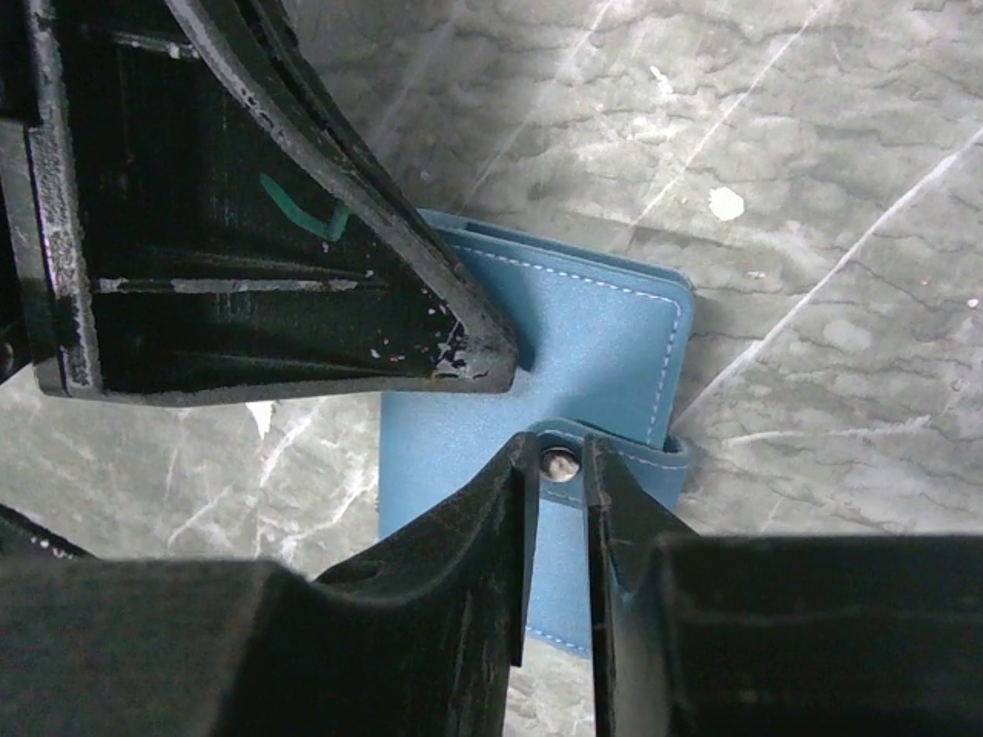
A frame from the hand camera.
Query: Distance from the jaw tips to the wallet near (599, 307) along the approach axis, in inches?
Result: The axial distance from the jaws to the wallet near (599, 307) is 0.8 inches.
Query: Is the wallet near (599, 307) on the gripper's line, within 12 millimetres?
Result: No
